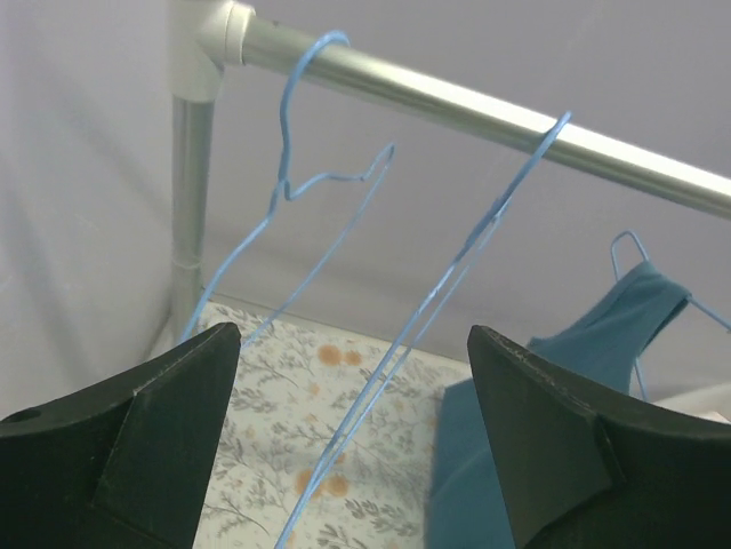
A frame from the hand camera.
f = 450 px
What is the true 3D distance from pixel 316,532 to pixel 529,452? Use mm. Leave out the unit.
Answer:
563
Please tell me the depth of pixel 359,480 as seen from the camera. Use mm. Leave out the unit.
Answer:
626
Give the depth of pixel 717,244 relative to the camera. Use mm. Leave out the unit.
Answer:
579
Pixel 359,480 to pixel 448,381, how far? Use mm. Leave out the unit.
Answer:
236
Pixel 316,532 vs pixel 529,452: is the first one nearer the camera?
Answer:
no
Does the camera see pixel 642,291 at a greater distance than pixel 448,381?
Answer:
no
